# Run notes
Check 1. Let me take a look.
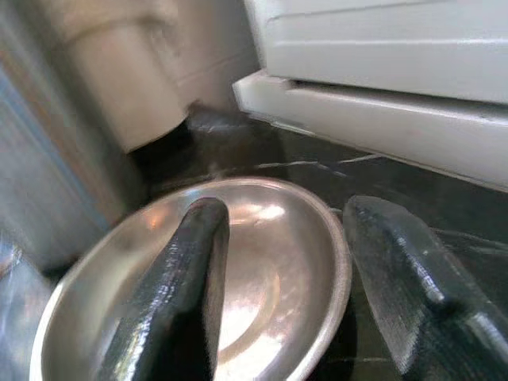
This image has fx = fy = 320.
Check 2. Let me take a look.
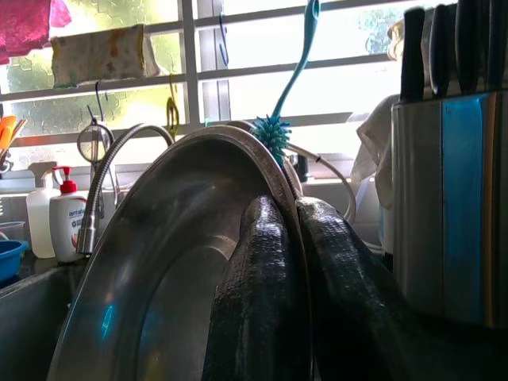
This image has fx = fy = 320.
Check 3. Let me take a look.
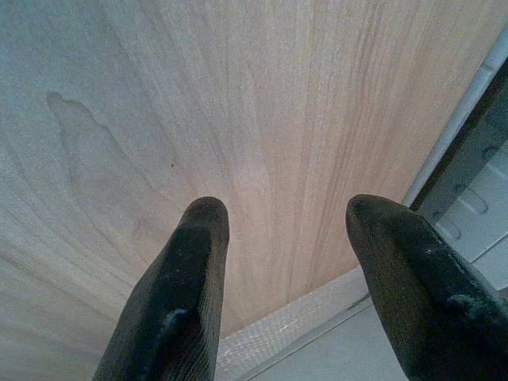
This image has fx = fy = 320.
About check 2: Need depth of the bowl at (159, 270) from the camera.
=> The picture puts the bowl at (159, 270) at a depth of 21.1 centimeters.
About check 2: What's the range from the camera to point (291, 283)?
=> Relative to the camera, point (291, 283) sits at a depth of 6.4 centimeters.
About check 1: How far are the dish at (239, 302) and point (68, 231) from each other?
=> The real-world distance between the dish at (239, 302) and point (68, 231) is approximately 17.1 centimeters.
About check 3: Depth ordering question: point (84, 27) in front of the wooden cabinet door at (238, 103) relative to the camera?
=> Yes
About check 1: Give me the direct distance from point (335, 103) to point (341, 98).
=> Straight-line distance, point (335, 103) to point (341, 98): 1.1 centimeters.
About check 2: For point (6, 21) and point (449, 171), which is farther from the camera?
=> Seen from the camera, of point (6, 21) and point (449, 171) the further one is point (6, 21).
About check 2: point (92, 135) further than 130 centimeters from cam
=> No
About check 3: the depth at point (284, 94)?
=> The depth of point (284, 94) is 16.3 centimeters.
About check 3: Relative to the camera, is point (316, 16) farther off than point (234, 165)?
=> No
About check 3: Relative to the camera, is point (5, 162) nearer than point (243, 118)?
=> Yes
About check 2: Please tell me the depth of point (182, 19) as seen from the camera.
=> Seen from the camera, point (182, 19) lies at a depth of 65.0 centimeters.
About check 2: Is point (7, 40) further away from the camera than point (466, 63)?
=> Yes
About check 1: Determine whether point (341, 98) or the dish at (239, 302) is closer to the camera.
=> Looking at point (341, 98) and the dish at (239, 302), the camera sits closer to the dish at (239, 302).
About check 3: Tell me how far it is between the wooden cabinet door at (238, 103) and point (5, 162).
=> The real-world distance between the wooden cabinet door at (238, 103) and point (5, 162) is approximately 9.8 centimeters.
